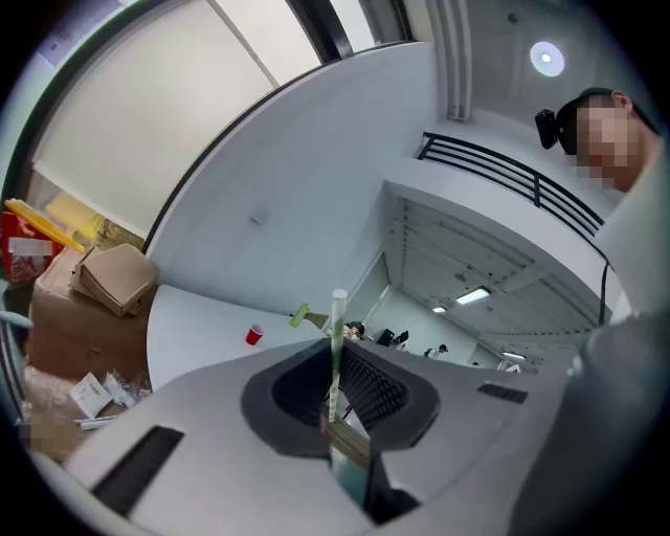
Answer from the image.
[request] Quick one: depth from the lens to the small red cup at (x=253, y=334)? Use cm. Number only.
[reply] 58.9
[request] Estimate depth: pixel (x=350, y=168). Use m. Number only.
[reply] 1.081
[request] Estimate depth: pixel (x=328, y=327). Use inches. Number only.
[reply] 92.7
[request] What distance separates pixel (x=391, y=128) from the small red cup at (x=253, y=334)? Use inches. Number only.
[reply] 74.4
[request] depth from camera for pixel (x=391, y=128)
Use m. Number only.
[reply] 1.156
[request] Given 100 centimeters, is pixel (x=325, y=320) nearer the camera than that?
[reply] no
